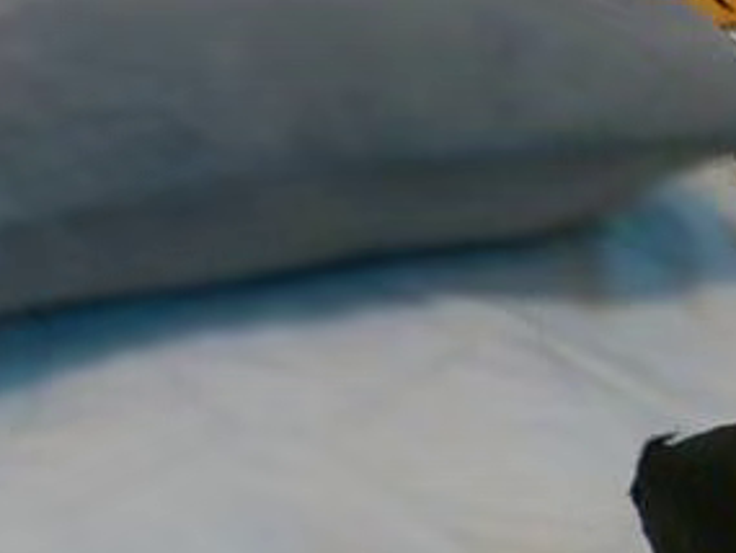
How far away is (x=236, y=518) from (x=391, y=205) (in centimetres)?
14.5

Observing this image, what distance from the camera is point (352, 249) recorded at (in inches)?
18.14

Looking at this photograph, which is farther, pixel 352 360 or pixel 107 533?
pixel 352 360

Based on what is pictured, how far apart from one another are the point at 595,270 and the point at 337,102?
0.157 metres

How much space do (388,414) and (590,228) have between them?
16.4 cm

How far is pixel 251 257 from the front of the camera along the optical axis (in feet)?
1.456

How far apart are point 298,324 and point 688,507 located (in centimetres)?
36.9

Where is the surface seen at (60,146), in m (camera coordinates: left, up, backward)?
(0.116, 0.049, -0.385)

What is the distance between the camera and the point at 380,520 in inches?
14.39

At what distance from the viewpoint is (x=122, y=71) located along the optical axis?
0.394 m

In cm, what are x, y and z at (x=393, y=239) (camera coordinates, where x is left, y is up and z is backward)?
(-1.0, 1.5, -46.0)

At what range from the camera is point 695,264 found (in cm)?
49.5

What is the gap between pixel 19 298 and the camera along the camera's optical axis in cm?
41.8

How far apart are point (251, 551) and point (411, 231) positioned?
16.3cm

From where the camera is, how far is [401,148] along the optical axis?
414 millimetres

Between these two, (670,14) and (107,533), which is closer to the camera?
(107,533)

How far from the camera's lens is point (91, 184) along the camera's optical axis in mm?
391

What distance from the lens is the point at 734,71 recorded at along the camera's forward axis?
0.433 meters

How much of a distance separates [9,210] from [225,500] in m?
0.136

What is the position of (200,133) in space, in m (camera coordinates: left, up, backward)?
(0.065, 0.054, -0.398)
